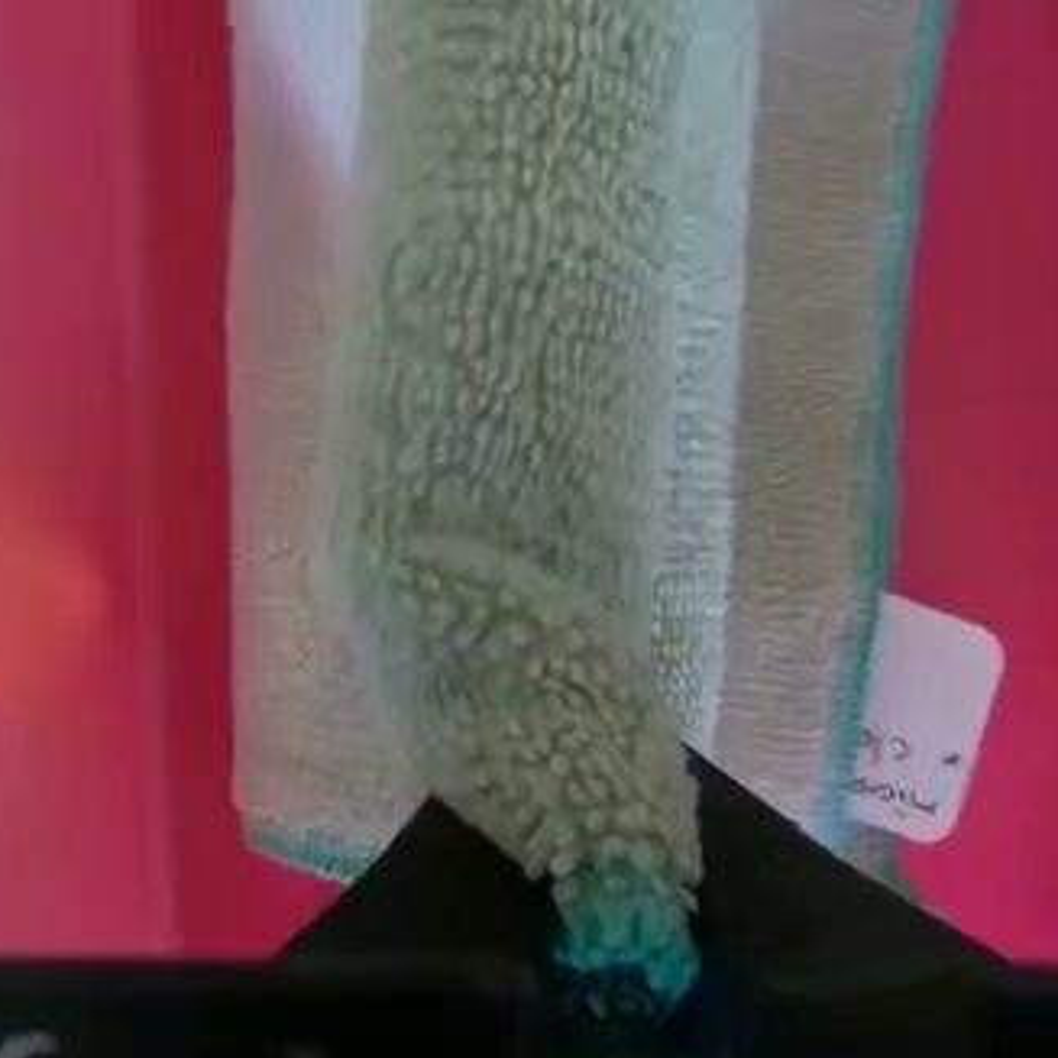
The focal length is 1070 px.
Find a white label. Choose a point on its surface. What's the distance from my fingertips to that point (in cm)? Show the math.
Where the fingertips would meet: pixel (541, 753), depth ~ 10.9 cm
White label: pixel (936, 674), depth ~ 17.2 cm
Forward = object depth - fingertip depth = 17.2 - 10.9 = 6.3 cm
Right of the fingertips ~ 7.1 cm
Down from the fingertips ~ -0.2 cm
Total distance = sqrt(forward**2 + right**2 + down**2) = sqrt(6.3**2 + 7.1**2 + (-0.2)**2) = 9.5 cm
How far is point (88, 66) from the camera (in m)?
0.170
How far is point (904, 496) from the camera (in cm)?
17.2
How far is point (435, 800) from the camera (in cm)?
8.0
